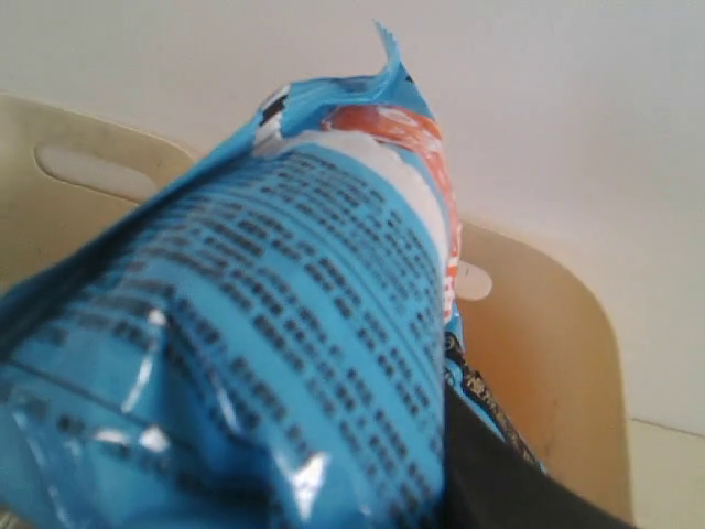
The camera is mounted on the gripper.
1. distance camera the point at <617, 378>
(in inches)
9 in.
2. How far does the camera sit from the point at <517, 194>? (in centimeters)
27 cm.
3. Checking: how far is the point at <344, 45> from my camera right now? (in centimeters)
23 cm.
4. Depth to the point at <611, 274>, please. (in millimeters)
293 mm.
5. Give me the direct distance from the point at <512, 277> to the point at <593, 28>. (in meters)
0.12 m.
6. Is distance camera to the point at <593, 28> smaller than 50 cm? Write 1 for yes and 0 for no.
1
